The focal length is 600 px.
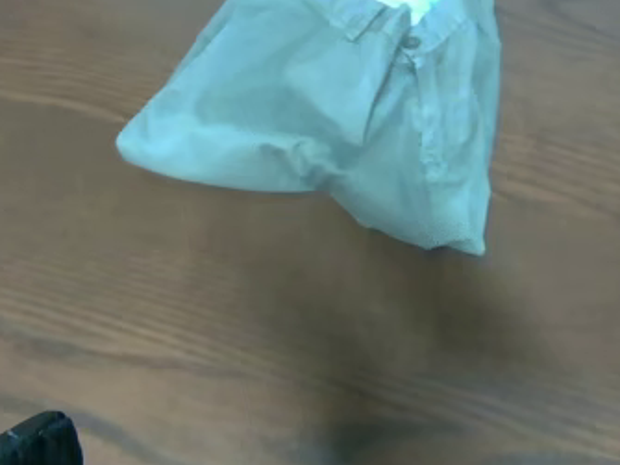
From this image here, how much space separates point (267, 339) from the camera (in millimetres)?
415

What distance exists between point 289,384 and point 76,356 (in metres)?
0.144

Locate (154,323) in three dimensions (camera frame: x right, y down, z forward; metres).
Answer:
(-0.106, 0.062, 0.425)

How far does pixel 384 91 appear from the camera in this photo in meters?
0.474

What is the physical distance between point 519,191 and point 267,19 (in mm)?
251

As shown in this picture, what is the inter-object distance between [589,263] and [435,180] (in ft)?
0.435

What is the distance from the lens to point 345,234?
0.454m

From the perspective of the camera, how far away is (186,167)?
1.515 ft

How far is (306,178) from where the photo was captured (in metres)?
0.435

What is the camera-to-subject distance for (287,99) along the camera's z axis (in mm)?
471

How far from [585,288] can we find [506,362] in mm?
86

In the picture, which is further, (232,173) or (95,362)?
(232,173)

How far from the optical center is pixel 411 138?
0.439m

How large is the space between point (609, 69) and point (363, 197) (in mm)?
293

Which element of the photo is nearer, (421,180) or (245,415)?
(245,415)

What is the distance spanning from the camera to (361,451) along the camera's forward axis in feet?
1.228

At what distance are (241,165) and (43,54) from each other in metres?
0.251

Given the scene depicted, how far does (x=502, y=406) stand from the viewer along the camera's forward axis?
38.3cm

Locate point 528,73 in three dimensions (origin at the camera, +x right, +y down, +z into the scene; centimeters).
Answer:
(19.9, -14.5, 53.0)

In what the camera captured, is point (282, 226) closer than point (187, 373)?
No

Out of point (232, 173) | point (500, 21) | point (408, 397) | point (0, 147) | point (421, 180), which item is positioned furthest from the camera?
point (500, 21)

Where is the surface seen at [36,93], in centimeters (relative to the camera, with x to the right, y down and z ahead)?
(-23.6, -12.0, 54.0)

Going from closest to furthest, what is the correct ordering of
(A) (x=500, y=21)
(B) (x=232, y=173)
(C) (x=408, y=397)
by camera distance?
(C) (x=408, y=397) < (B) (x=232, y=173) < (A) (x=500, y=21)
